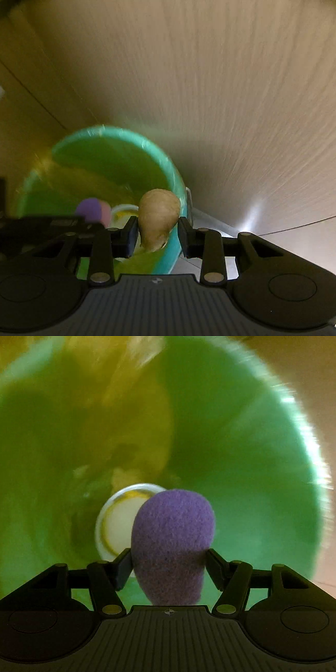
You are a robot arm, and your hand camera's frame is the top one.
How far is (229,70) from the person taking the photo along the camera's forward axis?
0.502ft

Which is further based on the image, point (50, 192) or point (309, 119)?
point (50, 192)

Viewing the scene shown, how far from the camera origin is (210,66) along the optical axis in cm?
16.2

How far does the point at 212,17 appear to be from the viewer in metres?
0.12

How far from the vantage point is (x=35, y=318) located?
0.095ft

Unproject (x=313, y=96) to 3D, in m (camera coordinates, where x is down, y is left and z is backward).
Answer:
(-0.061, -0.122, -0.118)

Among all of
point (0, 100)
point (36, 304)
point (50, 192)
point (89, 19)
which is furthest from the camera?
point (50, 192)

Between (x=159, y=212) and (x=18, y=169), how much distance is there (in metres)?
0.35

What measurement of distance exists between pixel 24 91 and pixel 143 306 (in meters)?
0.38

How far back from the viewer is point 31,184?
30.6 cm

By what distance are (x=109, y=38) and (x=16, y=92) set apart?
0.21 metres

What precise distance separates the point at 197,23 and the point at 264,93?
0.280ft

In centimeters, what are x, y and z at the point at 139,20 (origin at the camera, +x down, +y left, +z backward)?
(-14.5, 2.6, -14.7)

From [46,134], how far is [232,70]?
366 millimetres

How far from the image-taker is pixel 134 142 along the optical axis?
301 mm

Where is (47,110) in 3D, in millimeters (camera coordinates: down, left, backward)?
(-120, 243, -323)

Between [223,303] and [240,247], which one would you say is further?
[240,247]

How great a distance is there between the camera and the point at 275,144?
0.19m

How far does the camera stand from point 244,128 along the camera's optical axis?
0.21 meters

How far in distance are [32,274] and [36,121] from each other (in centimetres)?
36.7

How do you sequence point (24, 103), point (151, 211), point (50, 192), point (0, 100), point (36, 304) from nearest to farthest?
point (36, 304) → point (151, 211) → point (0, 100) → point (24, 103) → point (50, 192)

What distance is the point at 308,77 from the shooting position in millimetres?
109
